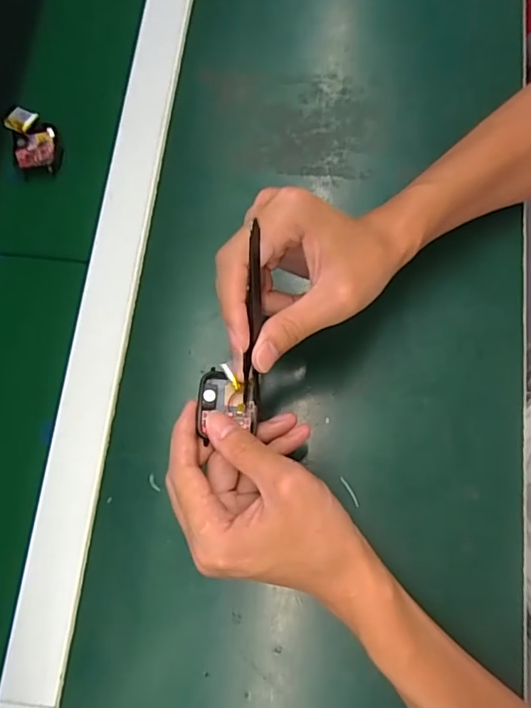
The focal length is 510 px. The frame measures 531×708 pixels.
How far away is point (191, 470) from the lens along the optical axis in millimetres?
285

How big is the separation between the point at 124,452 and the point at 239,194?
0.226 metres

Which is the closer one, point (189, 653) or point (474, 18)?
point (189, 653)

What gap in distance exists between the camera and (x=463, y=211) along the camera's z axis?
354 mm

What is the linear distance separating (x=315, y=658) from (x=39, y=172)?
43.4 cm

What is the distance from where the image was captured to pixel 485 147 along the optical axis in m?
0.355

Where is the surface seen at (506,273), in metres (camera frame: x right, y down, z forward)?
(0.188, -0.058, 0.391)

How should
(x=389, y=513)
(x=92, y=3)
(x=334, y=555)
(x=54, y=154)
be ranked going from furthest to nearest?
(x=92, y=3)
(x=54, y=154)
(x=389, y=513)
(x=334, y=555)

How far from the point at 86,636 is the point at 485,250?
1.329 ft

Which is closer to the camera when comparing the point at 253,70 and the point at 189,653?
the point at 189,653

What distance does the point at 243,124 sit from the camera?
0.451 meters

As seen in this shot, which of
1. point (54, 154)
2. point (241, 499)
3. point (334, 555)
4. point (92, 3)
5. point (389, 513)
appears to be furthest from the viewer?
point (92, 3)

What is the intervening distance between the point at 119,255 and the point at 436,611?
350 mm

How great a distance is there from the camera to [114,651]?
332 millimetres

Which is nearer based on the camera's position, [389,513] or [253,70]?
[389,513]

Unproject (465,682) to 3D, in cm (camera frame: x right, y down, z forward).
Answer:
(11.3, 18.4, 26.5)

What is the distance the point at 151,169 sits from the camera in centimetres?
44.1

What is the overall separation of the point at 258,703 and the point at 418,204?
1.099 ft

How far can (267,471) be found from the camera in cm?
27.6

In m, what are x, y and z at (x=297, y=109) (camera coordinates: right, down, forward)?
(0.030, -0.203, 0.452)

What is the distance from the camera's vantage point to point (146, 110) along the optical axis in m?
0.459

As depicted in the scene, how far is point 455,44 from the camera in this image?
46.7 centimetres

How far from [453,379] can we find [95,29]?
1.679ft
